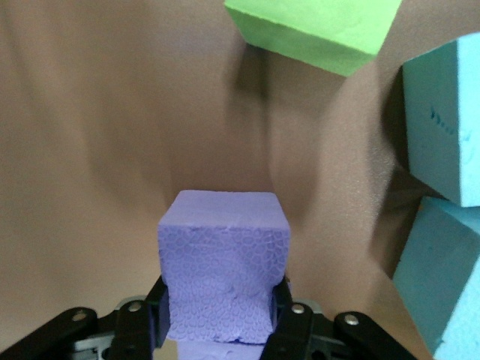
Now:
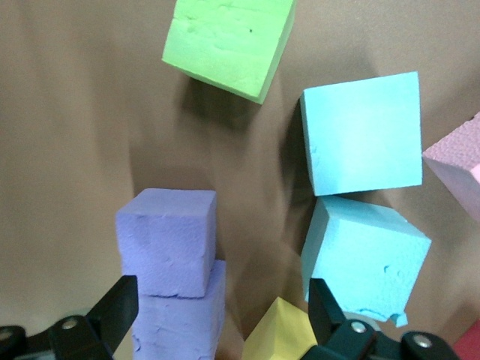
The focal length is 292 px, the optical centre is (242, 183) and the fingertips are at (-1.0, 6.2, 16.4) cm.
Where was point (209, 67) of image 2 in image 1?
[299, 11]
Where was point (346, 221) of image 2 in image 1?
out of view
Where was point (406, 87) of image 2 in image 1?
out of view
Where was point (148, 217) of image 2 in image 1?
[206, 230]
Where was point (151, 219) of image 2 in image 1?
[211, 232]
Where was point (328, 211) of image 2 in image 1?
[476, 232]
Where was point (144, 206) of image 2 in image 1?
[193, 214]
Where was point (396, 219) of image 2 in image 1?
out of view
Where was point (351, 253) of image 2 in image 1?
out of view
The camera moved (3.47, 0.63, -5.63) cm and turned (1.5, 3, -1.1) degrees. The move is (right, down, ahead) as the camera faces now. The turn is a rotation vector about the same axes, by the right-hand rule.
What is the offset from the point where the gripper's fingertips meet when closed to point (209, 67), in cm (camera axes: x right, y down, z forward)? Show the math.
Same point in image 1: (299, 11)
Lens distortion: small
Without the rotation = (299, 11) rotated by (-1.5, -3, 1.1) degrees = (286, 24)
Disparity in x = 286 - 209 = 77 px
Pixels from centre = 286 - 242 = 44 px
Depth = (focal length * move right - pixels from centre * move ahead) / disparity = (292 * 3.47 - 44 * (-5.63)) / 77 = (1013.24 - (-247.72)) / 77 = 1260.96 / 77 = 16.4 cm
Right of the camera = (x - centre x) * depth / focal length = (209 - 242) * 16.4 / 292 = -1.9 cm
Down from the camera = (y - centre y) * depth / focal length = (67 - 183) * 16.4 / 292 = -6.5 cm
Offset = (right, down, depth) - fingertips = (-1.9, -6.5, 16.4) - (-1.0, 6.2, 16.4) = (-0.9, -12.7, 0.0) cm
Between the fingers? no
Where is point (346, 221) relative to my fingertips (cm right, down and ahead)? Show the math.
Same point in image 1: out of view, so can't triangulate
Estimated depth ≈ 16.8 cm
Right of the camera = (x - centre x) * depth / focal length = (346 - 242) * 16.8 / 292 = 6.0 cm
Down from the camera = (y - centre y) * depth / focal length = (221 - 183) * 16.8 / 292 = 2.2 cm
Offset = (right, down, depth) - fingertips = (6.0, 2.2, 16.8) - (-1.0, 6.2, 16.4) = (7.0, -4.0, 0.4) cm
Between the fingers? no
